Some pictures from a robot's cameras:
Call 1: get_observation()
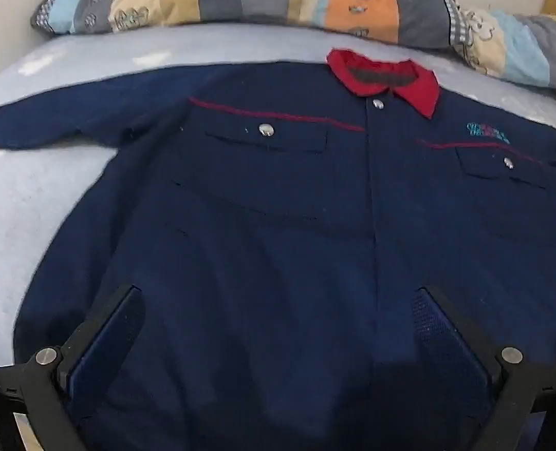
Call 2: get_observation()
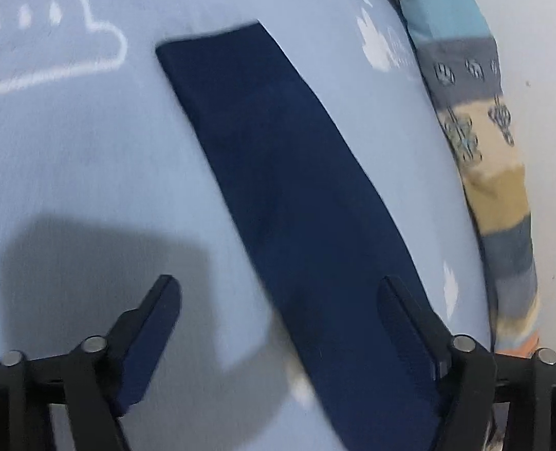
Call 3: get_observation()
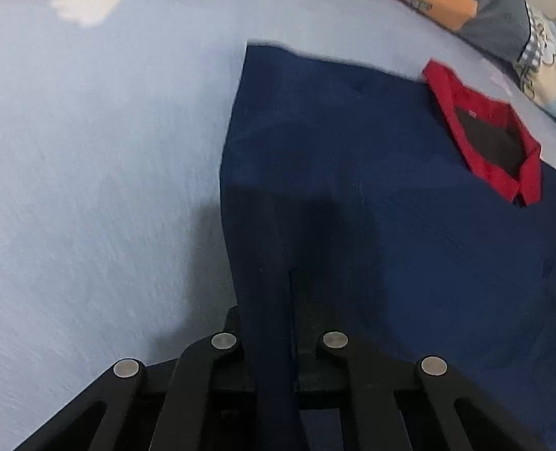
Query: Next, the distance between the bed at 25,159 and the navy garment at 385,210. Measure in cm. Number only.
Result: 18.9
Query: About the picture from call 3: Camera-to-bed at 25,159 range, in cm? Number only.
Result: 11.9
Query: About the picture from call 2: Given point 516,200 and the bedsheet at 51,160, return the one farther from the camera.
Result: point 516,200
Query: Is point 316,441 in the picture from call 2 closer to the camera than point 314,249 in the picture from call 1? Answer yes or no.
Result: Yes
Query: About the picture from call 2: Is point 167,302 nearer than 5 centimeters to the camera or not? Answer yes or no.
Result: No
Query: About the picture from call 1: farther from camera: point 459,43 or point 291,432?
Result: point 459,43
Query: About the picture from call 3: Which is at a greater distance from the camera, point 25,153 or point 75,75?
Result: point 75,75
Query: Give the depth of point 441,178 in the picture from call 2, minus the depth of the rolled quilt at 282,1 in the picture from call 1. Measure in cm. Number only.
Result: -13.6
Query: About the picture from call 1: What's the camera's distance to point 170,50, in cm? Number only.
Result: 52.7
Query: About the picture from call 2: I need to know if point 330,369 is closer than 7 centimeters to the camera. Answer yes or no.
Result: No
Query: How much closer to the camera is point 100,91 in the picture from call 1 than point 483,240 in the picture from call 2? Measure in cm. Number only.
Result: 18.7
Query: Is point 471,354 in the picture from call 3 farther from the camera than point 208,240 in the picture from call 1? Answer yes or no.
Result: No
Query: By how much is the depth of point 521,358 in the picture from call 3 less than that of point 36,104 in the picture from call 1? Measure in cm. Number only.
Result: 21.8
